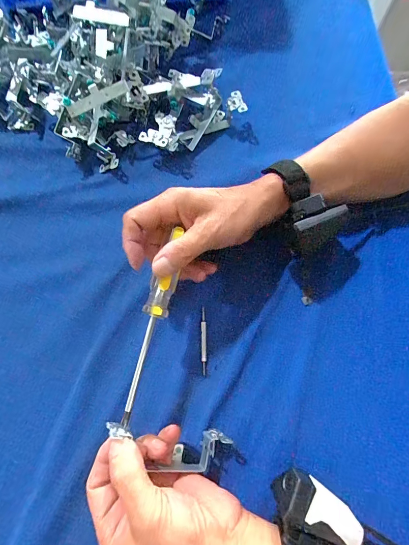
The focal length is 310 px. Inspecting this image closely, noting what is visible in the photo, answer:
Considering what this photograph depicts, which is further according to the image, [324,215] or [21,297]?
[21,297]

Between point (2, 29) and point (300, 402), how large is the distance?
0.568 metres

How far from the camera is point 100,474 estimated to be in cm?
24.3

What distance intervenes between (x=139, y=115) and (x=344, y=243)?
287 mm

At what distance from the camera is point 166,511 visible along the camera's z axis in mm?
210

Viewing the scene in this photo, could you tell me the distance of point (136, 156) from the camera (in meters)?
0.377

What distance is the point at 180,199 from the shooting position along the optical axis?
26.8 centimetres

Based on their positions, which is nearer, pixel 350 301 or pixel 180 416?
pixel 180 416

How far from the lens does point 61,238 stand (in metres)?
0.374

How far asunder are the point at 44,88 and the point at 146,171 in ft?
0.503

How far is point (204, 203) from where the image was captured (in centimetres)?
27.2

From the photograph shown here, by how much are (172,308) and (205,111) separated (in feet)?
0.818

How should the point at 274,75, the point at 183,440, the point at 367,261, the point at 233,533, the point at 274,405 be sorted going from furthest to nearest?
the point at 274,75, the point at 367,261, the point at 274,405, the point at 183,440, the point at 233,533

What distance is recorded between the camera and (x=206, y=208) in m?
0.273

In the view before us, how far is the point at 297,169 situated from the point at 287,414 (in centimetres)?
25.0

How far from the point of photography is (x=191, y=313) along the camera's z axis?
1.064ft

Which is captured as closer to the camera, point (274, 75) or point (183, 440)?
point (183, 440)

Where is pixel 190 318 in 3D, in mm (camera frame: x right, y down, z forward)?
(-15, 48, 324)

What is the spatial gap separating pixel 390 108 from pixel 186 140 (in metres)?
0.227

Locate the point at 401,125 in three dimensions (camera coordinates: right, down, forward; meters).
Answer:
(0.199, -0.149, 0.314)

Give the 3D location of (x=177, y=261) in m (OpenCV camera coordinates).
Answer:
(-0.023, -0.010, 0.259)

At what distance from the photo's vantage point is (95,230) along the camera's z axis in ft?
1.240

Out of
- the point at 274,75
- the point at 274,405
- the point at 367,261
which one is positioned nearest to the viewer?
the point at 274,405
